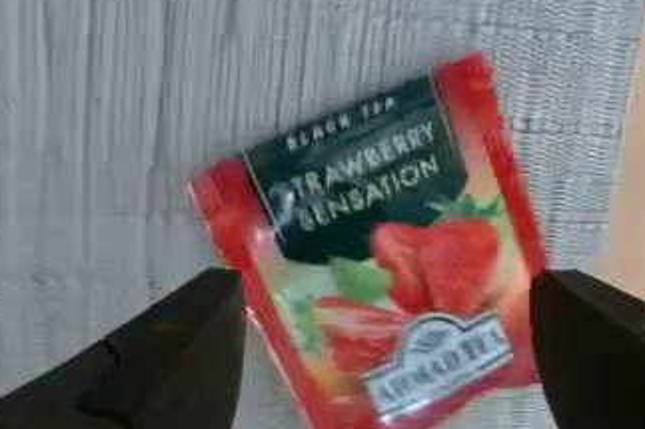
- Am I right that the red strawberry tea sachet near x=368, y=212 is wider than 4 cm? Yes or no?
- Yes.
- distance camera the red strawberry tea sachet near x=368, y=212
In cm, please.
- 13.3 cm.
